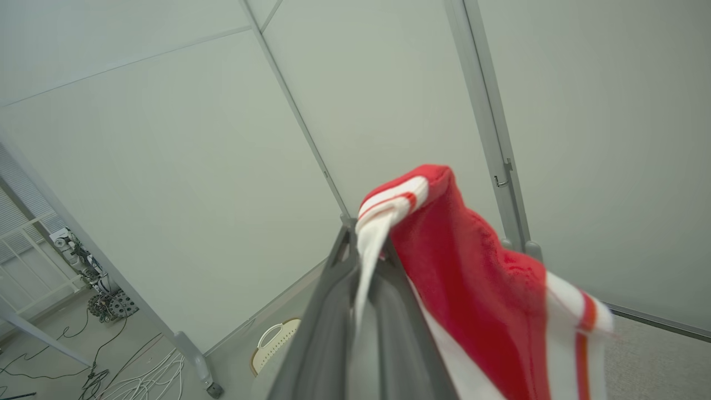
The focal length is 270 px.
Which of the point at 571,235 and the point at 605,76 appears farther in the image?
the point at 571,235

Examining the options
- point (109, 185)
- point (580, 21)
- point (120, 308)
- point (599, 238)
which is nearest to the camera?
point (580, 21)

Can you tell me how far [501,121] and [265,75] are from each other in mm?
866

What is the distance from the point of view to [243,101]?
1031mm

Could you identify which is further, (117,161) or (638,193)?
(117,161)

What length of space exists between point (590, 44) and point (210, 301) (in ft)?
4.290

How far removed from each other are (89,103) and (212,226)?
1.731 ft

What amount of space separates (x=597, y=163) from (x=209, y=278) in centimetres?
121.3

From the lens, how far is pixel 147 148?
88.2 centimetres

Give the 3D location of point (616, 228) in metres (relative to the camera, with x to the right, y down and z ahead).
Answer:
(0.533, 0.059, 0.537)

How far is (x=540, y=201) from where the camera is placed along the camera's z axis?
644 millimetres

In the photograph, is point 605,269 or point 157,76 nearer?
point 605,269

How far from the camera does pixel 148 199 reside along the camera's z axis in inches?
35.53

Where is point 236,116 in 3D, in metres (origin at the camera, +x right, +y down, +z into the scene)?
(-0.438, -0.310, 1.025)

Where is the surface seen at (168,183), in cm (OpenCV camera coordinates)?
(-63.3, -5.3, 92.9)

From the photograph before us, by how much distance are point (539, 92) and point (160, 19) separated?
109.2 centimetres

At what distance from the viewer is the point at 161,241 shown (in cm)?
94.1

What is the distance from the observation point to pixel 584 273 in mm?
645

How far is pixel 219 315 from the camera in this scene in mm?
1086

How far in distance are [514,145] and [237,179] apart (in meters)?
0.926

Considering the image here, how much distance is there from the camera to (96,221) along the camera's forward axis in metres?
0.831

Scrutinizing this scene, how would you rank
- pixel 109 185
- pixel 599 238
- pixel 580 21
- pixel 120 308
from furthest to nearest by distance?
pixel 120 308
pixel 109 185
pixel 599 238
pixel 580 21

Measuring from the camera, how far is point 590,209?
1.844 ft
